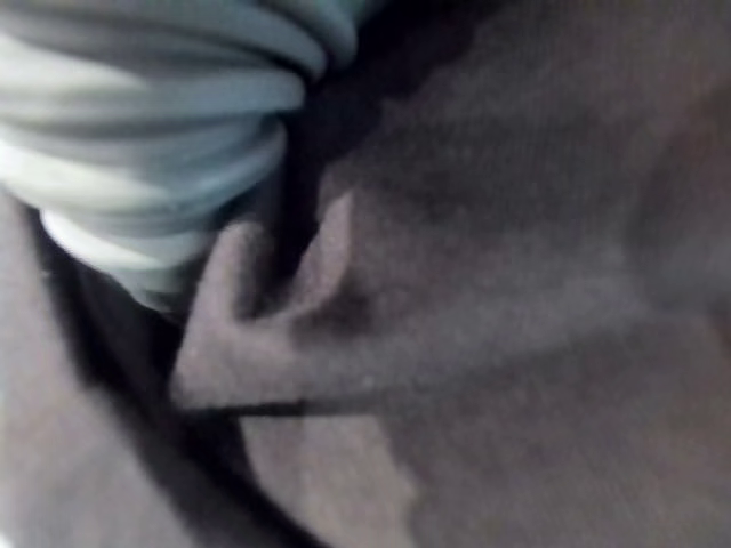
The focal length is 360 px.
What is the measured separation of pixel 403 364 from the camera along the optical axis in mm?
61

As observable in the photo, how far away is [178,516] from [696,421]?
8.9 cm

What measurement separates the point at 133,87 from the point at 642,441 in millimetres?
115

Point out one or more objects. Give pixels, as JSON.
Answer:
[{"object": "garment", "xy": [491, 285]}]

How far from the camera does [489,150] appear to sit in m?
0.071

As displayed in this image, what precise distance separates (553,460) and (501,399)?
0.015 m

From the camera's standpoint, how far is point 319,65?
70mm

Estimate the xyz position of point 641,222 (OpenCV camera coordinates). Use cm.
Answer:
(5.9, -1.4, 7.2)

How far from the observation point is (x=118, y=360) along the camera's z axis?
0.062 metres

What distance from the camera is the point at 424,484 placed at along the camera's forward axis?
0.071 meters

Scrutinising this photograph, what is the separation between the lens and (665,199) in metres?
0.078

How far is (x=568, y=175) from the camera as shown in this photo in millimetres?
72

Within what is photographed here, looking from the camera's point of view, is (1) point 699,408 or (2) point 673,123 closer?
(1) point 699,408

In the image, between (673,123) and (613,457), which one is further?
(673,123)

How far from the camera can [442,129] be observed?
0.229ft

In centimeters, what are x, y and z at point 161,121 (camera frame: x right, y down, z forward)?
(-3.4, -3.1, 6.6)
